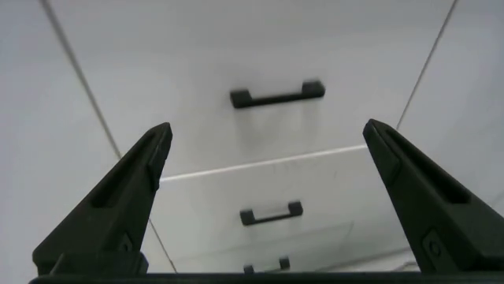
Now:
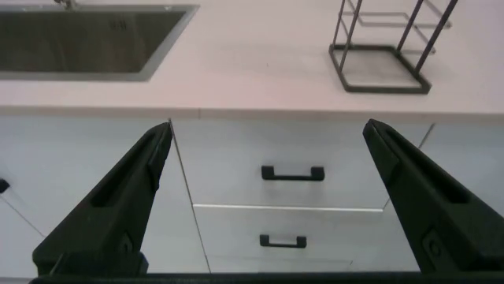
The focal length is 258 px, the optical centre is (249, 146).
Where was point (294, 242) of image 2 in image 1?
[286, 211]
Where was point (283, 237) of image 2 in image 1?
[270, 206]
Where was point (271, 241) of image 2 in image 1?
[256, 217]
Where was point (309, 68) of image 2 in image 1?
out of view
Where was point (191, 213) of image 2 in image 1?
hidden
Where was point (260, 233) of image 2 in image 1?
[241, 206]
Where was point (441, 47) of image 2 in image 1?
out of view
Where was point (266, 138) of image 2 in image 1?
[231, 21]
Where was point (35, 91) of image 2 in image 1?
out of view
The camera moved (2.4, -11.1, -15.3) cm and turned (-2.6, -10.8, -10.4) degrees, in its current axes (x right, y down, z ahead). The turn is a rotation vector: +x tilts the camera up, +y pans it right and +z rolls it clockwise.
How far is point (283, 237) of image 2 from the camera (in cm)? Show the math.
Same point in image 1: (270, 206)
Lens distortion: small
Corrected for the turn = (270, 206) rotated by (2.6, 10.8, 10.4) degrees = (309, 203)
Parallax in y = 203 - 237 = -34 px
Pixels from centre = 203 - 146 = 57 px
Depth = (focal length × move down - pixels from centre × move ahead) / parallax = (258 × (-11.1) - 57 × (-15.3)) / (-34) = (-2863.8 - (-872.1)) / (-34) = -1991.7 / (-34) = 58.6 cm
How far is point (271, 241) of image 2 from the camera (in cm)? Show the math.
Same point in image 1: (256, 217)
Lens distortion: small
Corrected for the turn = (256, 217) rotated by (2.6, 10.8, 10.4) degrees = (293, 210)
Parallax in y = 210 - 241 = -31 px
Pixels from centre = 210 - 146 = 64 px
Depth = (focal length × move down - pixels from centre × move ahead) / parallax = (258 × (-11.1) - 64 × (-15.3)) / (-31) = (-2863.8 - (-979.2)) / (-31) = -1884.6 / (-31) = 60.8 cm
